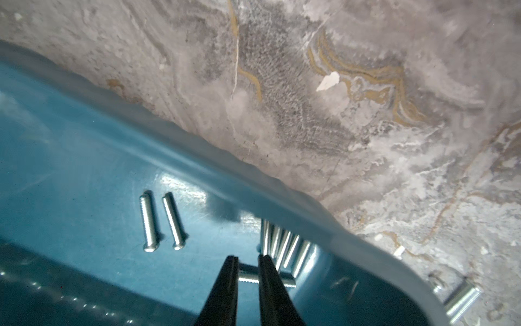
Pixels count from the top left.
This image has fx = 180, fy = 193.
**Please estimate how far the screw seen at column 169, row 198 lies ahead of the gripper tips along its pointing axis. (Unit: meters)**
0.028 m

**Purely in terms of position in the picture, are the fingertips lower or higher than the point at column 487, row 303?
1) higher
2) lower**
1

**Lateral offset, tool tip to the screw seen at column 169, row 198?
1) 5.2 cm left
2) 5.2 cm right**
1

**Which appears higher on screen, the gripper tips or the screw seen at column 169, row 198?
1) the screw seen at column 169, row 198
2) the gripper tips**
1

